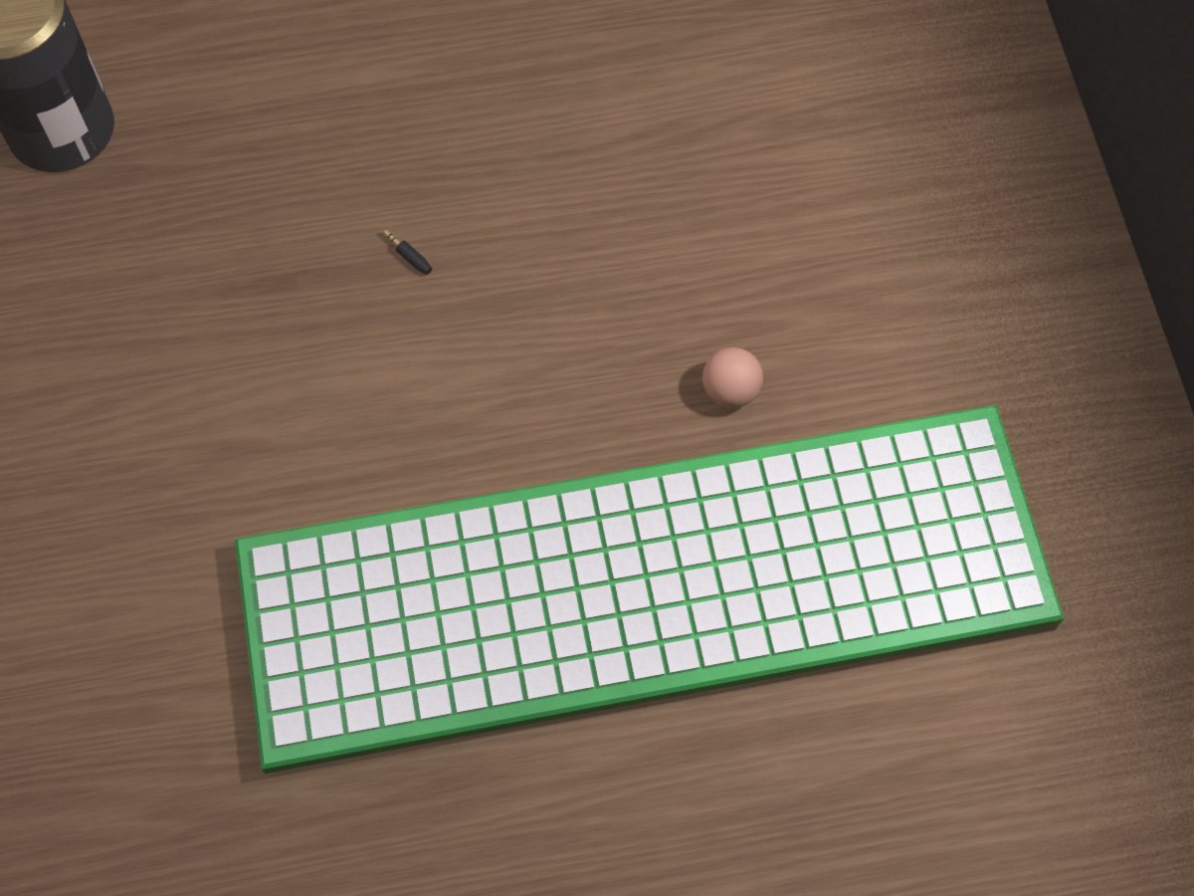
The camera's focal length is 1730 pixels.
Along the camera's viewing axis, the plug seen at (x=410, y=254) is 102.6 centimeters out.
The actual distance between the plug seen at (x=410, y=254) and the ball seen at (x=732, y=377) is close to 21.0 centimeters.
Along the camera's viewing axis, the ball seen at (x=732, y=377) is 96.8 centimeters out.
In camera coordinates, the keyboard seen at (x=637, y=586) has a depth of 93.4 centimeters.
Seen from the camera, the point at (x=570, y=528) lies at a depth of 94.8 centimeters.
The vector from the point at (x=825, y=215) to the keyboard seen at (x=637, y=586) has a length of 27.1 centimeters.
